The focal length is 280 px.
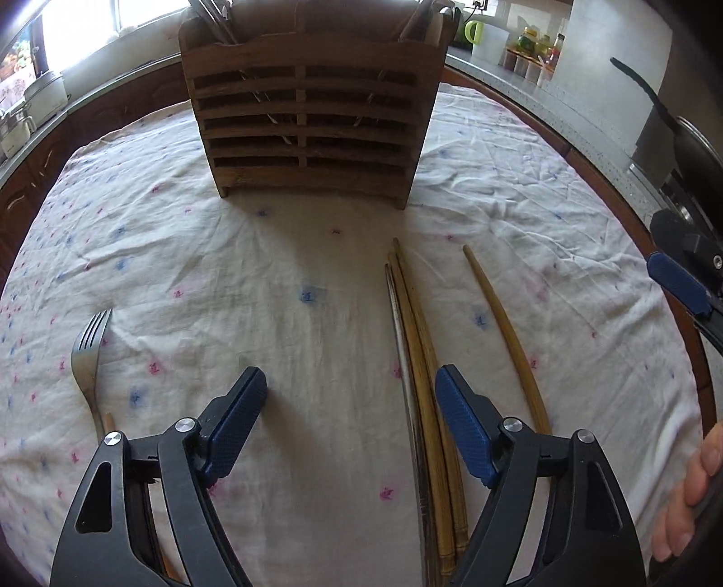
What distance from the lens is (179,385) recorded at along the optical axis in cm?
11.4

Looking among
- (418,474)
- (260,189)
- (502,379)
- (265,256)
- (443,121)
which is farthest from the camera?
(443,121)

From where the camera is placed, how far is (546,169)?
262 millimetres

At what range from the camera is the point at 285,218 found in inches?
6.88

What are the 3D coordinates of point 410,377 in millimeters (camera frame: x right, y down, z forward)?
(29, 38, 125)

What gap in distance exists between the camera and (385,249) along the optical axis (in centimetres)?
16.6

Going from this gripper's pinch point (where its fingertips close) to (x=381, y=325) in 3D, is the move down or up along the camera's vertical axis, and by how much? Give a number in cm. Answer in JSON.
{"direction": "up", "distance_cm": 2.0}

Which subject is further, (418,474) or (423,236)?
(423,236)

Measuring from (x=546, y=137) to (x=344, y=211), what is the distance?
17.97 inches

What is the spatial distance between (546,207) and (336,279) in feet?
0.738

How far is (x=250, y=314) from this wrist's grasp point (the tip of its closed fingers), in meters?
0.056

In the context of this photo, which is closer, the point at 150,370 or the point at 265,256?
the point at 150,370

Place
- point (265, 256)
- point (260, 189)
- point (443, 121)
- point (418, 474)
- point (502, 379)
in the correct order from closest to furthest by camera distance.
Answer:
point (418, 474) → point (502, 379) → point (265, 256) → point (260, 189) → point (443, 121)

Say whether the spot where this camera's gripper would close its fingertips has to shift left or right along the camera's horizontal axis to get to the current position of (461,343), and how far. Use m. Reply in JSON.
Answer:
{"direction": "right", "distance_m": 0.060}

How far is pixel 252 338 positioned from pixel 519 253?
0.186 metres

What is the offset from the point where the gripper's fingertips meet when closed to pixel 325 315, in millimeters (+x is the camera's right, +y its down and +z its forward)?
(-11, -25, 9)

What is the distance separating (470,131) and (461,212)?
0.189 metres

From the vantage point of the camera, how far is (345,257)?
16.1cm

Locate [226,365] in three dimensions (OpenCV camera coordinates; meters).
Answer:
(-0.058, 0.033, 0.122)

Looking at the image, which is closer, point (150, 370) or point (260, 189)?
point (150, 370)

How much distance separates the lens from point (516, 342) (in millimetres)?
137

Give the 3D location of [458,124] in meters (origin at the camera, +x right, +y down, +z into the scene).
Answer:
(0.144, -0.223, 0.292)

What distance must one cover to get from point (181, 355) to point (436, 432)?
0.129 metres

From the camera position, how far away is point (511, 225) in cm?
19.1

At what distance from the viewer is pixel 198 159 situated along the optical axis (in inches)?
8.40

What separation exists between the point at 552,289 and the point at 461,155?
0.544 ft

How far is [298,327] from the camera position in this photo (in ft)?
0.445
